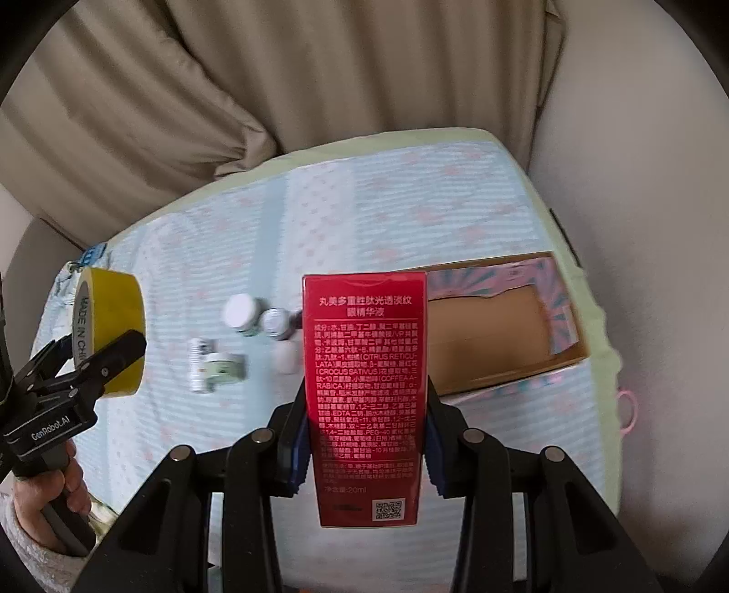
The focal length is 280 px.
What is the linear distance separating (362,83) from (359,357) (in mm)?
804

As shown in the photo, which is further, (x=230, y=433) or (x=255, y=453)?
(x=230, y=433)

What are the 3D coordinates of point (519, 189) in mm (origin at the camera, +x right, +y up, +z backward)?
(342, 273, -513)

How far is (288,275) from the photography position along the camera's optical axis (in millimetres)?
543

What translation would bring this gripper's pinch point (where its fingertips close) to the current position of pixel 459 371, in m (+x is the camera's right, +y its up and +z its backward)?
(0.142, -0.055, -0.275)

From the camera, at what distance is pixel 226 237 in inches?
24.62

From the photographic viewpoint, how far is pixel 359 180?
23.88 inches

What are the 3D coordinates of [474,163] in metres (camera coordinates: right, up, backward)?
(0.260, 0.353, -0.566)

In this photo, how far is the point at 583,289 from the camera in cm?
42.9

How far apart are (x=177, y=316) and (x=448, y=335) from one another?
23.40 inches

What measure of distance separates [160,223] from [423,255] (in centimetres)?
86.8

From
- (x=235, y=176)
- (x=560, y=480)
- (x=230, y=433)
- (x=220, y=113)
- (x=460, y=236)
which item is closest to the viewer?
(x=560, y=480)

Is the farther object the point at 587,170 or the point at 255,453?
the point at 587,170

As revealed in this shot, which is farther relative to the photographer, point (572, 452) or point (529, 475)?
point (572, 452)

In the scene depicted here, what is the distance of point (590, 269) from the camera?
1.820ft

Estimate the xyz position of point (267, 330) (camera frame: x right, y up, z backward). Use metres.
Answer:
(-0.171, -0.032, -0.468)

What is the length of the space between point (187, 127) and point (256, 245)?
50.2 cm

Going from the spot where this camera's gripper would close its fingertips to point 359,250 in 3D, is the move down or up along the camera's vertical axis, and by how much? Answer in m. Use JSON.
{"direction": "up", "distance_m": 0.155}

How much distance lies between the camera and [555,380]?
0.361 metres

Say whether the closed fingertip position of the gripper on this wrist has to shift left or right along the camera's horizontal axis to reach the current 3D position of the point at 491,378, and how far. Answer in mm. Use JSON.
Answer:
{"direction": "right", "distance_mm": 156}

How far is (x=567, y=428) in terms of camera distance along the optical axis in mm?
324

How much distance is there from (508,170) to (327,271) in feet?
1.577

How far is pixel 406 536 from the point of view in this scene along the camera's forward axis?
31.2 centimetres

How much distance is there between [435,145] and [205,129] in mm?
659

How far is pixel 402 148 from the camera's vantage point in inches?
24.67

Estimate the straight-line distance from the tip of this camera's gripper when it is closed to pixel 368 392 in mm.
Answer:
44

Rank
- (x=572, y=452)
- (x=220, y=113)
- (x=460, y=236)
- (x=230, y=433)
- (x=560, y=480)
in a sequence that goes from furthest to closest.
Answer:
1. (x=220, y=113)
2. (x=460, y=236)
3. (x=230, y=433)
4. (x=572, y=452)
5. (x=560, y=480)
